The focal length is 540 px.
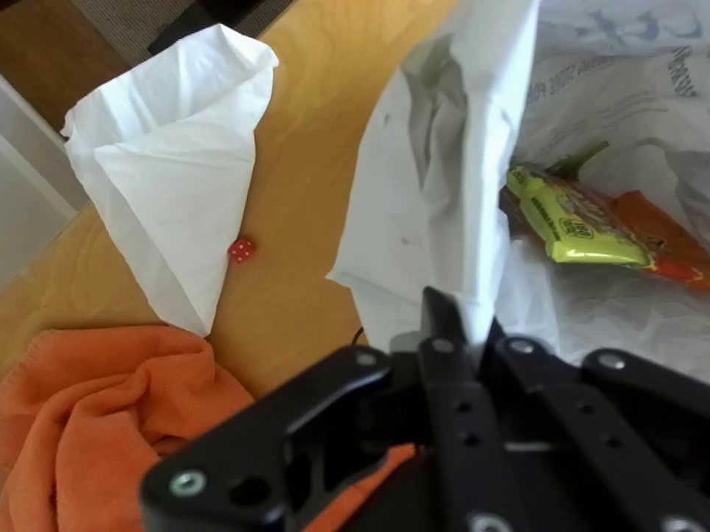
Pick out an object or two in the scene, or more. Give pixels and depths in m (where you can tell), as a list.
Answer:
- red die (241, 249): 0.427 m
- yellow-green wrapper (589, 230)

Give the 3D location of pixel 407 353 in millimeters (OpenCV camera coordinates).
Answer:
(13, 21, 133)

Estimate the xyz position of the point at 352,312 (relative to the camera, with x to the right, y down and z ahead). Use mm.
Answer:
(-2, 39, 452)

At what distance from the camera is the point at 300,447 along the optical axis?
3.88 inches

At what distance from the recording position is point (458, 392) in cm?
10.1

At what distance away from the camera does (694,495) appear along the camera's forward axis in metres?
0.074

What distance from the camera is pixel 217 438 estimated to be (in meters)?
0.094

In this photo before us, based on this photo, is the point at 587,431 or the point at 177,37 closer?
the point at 587,431

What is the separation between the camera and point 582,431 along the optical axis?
9.1cm

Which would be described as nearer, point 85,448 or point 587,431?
point 587,431

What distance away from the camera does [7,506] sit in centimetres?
44.1

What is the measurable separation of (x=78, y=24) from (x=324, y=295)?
38.41 inches

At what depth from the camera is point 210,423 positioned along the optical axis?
420 millimetres

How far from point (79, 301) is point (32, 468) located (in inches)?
5.16

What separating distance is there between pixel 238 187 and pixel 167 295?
10.7 centimetres

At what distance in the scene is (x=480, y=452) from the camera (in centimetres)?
8.5

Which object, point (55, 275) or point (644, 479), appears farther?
point (55, 275)

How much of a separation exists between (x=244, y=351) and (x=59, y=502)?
16.9cm
